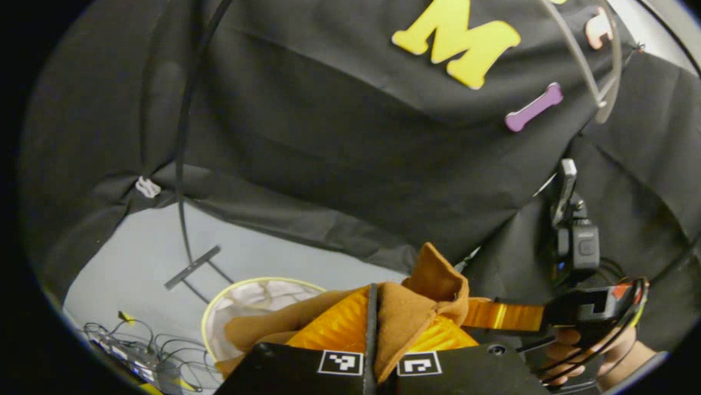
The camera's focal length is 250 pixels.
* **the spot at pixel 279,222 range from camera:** 42.5 in.
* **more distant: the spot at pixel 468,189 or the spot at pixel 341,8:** The spot at pixel 468,189.
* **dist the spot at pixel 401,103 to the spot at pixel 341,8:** 14.2 in.
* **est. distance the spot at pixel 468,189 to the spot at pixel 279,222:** 32.7 in.
